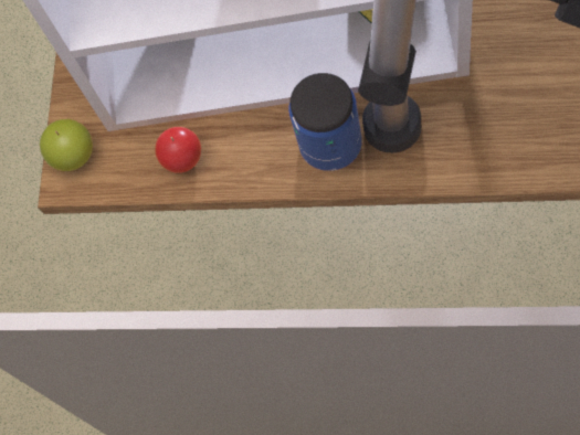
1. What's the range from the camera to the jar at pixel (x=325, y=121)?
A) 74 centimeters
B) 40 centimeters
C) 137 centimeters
C)
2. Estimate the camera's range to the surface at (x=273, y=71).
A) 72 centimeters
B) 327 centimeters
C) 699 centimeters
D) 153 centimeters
D)
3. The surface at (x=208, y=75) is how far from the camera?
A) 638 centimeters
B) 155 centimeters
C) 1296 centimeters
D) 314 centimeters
B)
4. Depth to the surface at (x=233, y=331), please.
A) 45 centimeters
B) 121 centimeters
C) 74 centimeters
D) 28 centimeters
B)
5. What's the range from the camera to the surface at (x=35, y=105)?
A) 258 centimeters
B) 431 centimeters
A)
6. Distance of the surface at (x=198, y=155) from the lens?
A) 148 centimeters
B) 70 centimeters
A)
